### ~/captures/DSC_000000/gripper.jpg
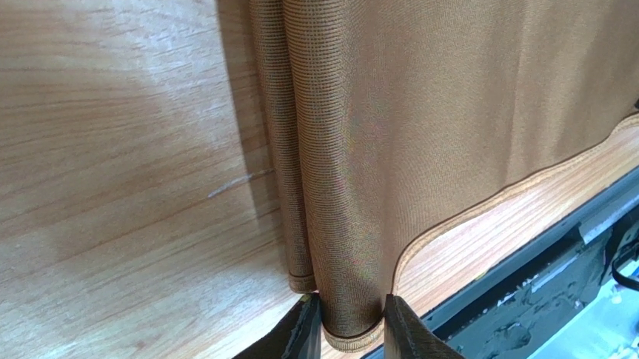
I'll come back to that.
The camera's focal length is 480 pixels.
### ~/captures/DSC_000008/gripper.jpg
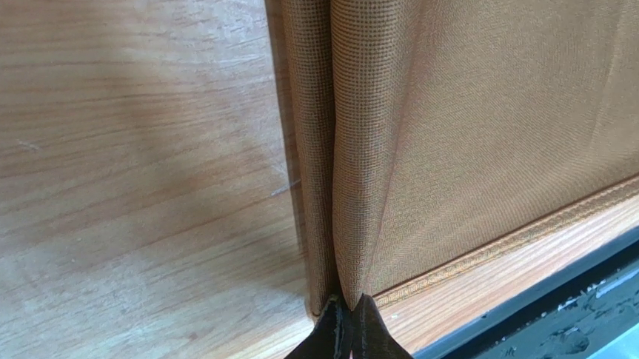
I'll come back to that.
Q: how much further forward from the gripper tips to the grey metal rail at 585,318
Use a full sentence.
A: Only counting the approach direction, the grey metal rail at 585,318 is forward of the fingertip plane by 8.6 centimeters.
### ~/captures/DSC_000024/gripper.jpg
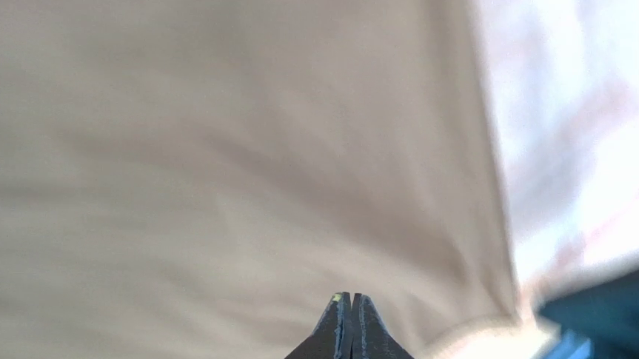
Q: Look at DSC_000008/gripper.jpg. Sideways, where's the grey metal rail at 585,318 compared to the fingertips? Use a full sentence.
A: Lining my fingers up with the grey metal rail at 585,318 takes a sideways move of 15.3 centimeters right.
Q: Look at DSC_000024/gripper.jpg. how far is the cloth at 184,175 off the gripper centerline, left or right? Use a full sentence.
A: The arm's lateral step to align the jaws with the cloth at 184,175 is 6.4 centimeters left.
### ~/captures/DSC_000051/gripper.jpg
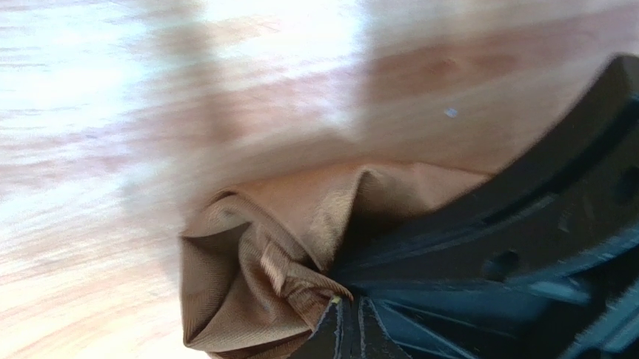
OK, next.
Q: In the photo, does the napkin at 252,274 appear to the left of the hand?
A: Yes
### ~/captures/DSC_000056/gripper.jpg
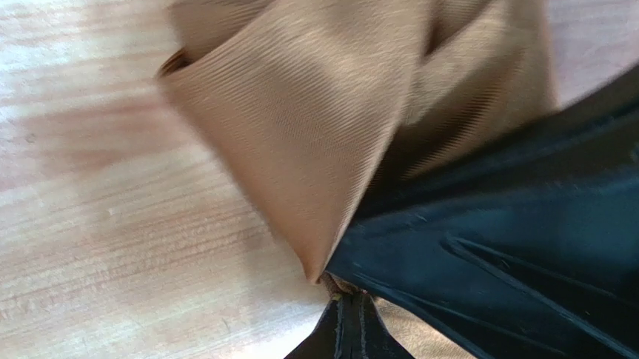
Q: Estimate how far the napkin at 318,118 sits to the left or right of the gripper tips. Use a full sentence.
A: The lateral shift required before the jaws line up with the napkin at 318,118 is 0.7 centimeters left.
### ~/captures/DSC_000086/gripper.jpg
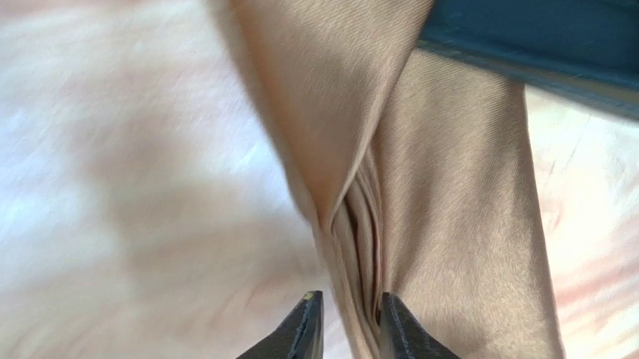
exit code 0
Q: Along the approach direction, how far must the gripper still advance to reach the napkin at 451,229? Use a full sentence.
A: The gripper's remaining advance to be level with the napkin at 451,229 is 3.7 centimeters.
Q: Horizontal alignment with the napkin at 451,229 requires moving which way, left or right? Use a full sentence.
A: Compared with the jaws, the napkin at 451,229 is off to the right.
